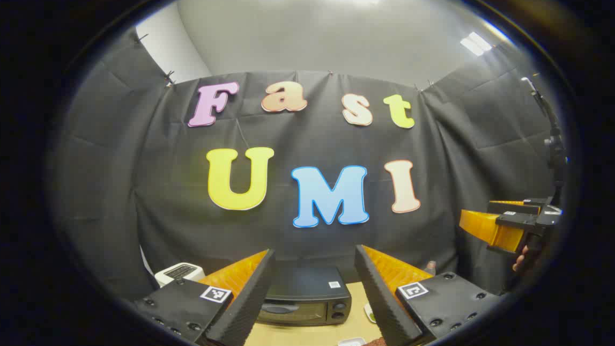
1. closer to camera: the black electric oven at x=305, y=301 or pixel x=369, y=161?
That would be the black electric oven at x=305, y=301.
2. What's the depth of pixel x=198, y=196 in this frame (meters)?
The depth is 0.713 m.
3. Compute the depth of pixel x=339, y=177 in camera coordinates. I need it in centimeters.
Depth: 81.2 cm.
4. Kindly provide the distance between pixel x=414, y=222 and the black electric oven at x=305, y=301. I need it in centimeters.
That's roughly 73.9 cm.
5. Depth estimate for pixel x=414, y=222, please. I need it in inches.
It's roughly 30.5 in from the lens.
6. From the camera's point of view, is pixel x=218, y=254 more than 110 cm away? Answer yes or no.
no
